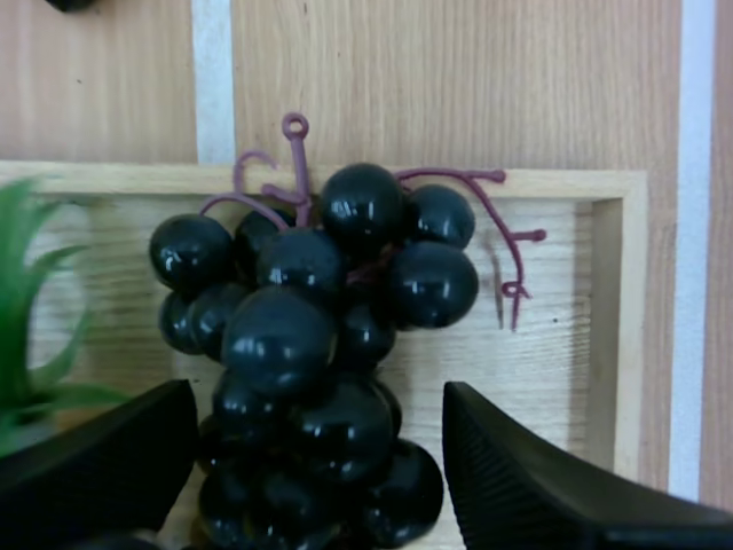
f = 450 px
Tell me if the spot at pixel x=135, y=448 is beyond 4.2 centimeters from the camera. Yes
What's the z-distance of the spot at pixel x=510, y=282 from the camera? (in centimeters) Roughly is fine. Approx. 14 centimeters
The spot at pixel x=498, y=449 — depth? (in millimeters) Approx. 78 millimeters
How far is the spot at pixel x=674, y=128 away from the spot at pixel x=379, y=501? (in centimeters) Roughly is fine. Approx. 16 centimeters
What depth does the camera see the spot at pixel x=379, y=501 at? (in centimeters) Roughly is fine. Approx. 9 centimeters
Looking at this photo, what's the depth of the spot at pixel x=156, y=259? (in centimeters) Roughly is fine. Approx. 11 centimeters
